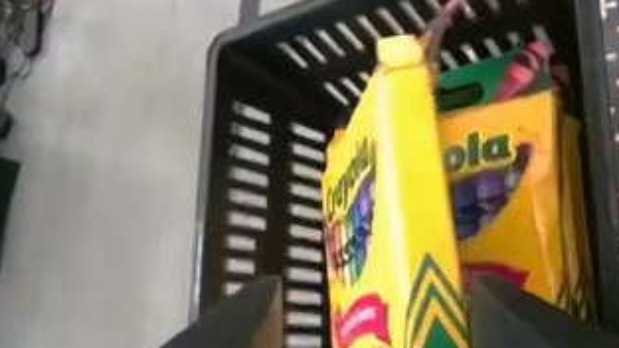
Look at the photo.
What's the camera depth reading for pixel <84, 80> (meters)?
2.3
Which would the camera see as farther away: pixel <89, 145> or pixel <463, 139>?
pixel <89, 145>
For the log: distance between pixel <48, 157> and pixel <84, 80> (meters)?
0.3
